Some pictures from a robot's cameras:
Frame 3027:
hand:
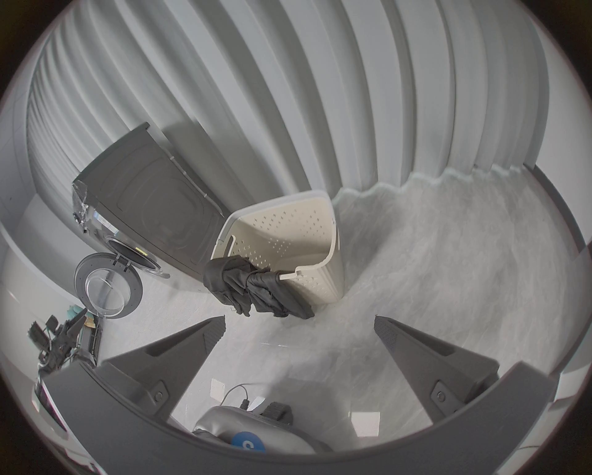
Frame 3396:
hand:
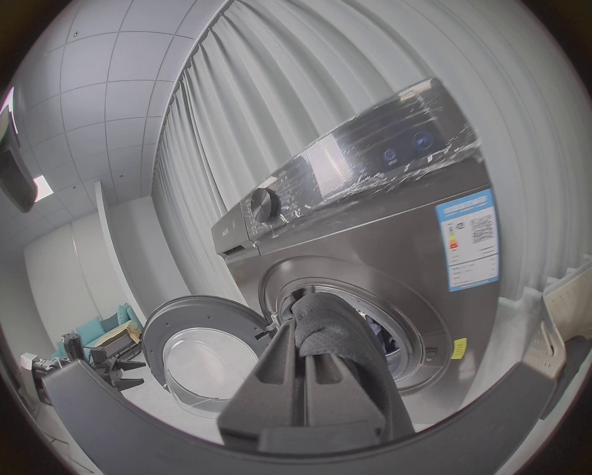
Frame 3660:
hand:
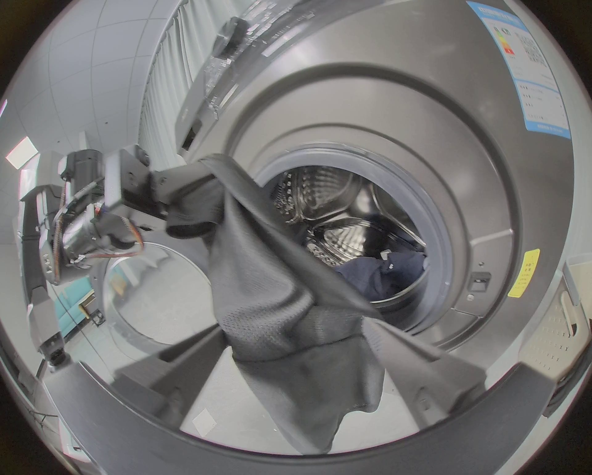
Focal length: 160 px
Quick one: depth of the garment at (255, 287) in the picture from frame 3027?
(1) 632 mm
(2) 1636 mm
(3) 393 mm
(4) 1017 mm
3
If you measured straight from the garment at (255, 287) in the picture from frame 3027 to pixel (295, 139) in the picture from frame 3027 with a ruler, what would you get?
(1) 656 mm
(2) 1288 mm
1
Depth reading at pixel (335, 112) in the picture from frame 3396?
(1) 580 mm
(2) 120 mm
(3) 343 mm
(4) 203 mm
1
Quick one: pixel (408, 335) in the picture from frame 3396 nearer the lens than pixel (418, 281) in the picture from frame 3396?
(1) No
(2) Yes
1
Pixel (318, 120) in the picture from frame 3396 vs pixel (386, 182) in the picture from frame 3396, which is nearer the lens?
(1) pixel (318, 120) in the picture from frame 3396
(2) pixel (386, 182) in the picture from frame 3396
2
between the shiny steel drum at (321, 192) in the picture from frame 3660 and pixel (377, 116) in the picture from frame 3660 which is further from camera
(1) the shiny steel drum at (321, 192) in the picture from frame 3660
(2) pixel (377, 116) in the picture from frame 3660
1
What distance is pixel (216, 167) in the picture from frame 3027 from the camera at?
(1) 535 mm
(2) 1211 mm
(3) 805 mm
3
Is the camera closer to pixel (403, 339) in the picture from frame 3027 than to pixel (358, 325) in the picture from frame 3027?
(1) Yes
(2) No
1
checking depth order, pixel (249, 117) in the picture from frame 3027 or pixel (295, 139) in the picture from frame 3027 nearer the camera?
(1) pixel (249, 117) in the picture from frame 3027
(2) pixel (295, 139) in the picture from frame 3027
1
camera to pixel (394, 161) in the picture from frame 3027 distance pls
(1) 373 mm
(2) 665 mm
2
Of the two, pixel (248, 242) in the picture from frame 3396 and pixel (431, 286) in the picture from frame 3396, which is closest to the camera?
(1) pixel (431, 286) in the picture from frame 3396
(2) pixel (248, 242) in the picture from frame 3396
1
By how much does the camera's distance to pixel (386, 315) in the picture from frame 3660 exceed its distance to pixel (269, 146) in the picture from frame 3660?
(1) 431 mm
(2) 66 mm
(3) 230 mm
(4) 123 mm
2
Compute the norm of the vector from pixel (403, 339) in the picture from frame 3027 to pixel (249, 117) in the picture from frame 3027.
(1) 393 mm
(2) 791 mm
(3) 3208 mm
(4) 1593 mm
2
